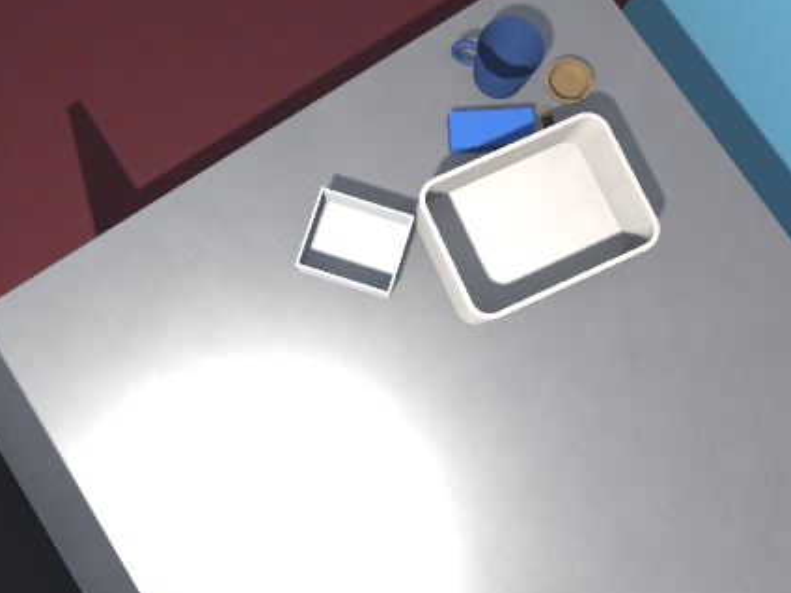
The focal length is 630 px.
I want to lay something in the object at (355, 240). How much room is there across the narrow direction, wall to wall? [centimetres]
9.6
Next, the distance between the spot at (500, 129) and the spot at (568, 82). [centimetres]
12.2
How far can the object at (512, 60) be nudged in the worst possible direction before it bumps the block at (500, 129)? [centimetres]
2.1
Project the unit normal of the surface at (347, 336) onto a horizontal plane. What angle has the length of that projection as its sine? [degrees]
0
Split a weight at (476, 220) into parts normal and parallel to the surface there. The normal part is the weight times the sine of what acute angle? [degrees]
90
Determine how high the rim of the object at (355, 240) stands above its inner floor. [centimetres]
4.7
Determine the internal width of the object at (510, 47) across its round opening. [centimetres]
8.2
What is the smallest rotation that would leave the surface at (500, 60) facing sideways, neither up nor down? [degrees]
88
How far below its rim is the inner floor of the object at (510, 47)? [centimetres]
6.8
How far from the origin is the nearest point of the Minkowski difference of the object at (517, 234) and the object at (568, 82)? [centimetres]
4.2
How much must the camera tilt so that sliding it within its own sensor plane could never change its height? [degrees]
7
